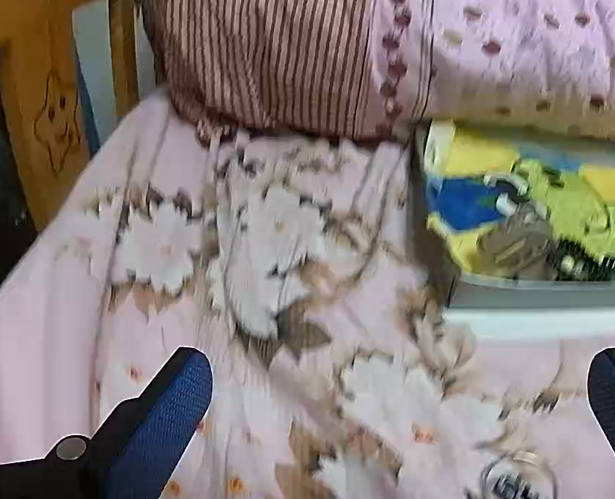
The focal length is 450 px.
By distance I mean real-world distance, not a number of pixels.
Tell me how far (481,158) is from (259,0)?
0.958 feet

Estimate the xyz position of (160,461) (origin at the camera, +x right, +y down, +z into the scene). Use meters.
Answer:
(-0.034, 0.046, 0.087)

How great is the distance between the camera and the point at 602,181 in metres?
0.447

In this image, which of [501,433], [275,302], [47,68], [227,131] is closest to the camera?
[501,433]

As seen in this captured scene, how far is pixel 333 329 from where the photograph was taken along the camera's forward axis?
289 mm

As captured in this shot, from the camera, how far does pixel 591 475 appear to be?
0.647ft

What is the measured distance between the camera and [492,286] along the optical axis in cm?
28.9

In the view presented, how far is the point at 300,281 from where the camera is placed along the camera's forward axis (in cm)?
32.2

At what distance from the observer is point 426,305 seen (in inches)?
12.28

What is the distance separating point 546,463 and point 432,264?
6.76 inches

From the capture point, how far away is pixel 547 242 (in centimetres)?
30.3

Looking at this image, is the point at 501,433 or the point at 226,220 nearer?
the point at 501,433

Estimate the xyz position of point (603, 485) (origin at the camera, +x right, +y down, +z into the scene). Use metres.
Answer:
(0.160, 0.141, 0.190)

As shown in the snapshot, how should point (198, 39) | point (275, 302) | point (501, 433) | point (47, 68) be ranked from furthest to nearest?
1. point (198, 39)
2. point (47, 68)
3. point (275, 302)
4. point (501, 433)

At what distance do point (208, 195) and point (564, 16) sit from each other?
1.321 feet

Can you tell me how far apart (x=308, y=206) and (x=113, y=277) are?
0.603ft

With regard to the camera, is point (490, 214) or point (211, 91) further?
point (211, 91)

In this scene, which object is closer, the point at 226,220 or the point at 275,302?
the point at 275,302

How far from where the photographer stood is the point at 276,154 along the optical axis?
0.489 meters

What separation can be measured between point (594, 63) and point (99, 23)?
3.763ft

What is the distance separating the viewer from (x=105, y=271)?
28.5 centimetres

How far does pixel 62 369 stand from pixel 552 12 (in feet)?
1.728

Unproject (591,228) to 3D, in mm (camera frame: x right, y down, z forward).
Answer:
(281, -19, 383)
